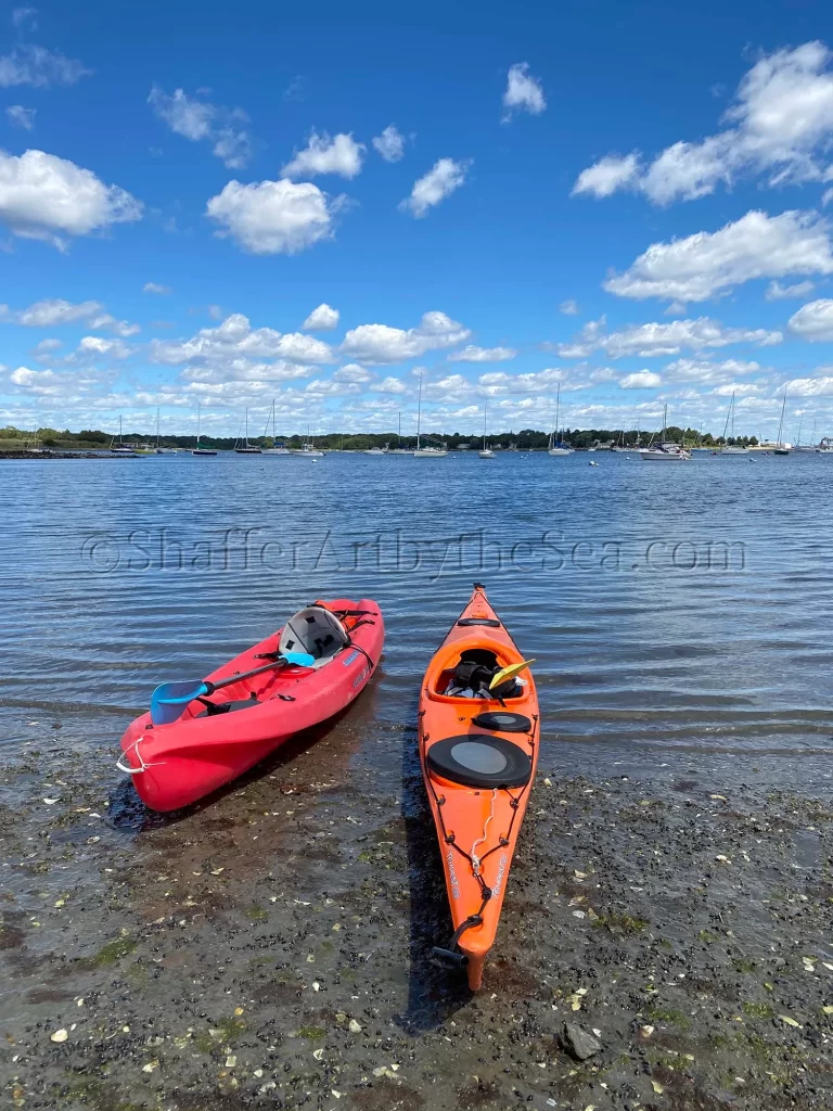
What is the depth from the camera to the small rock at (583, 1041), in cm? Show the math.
Edges: (563, 1025), (599, 1052)
Real size across the line of sight ≈ 26.1 cm
Size in pixels = √((599 - 563)² + (1052 - 1025)²) = 45 px
Focal length ≈ 700 px
Depth = focal length · real size / size in pixels = 700 · 26.1 / 45 = 406.0 cm
